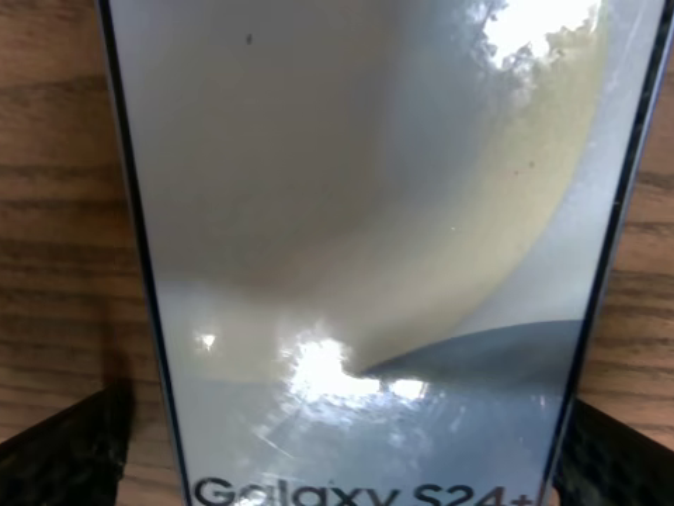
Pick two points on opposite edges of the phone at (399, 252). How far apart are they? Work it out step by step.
True span ≈ 7.9 cm
Edges: (141, 252), (614, 252)
Span in pixels = 614 - 141 = 473 px
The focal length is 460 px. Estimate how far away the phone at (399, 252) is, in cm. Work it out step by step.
Distance from the camera = focal length · true span / span in pixels = 460 · 7.9 / 473 = 7.7 cm
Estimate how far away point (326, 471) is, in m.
0.090
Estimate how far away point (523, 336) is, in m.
0.079
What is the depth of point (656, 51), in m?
0.064
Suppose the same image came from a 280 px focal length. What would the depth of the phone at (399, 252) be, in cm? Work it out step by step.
Distance from the camera = focal length · true span / span in pixels = 280 · 7.9 / 473 = 4.7 cm
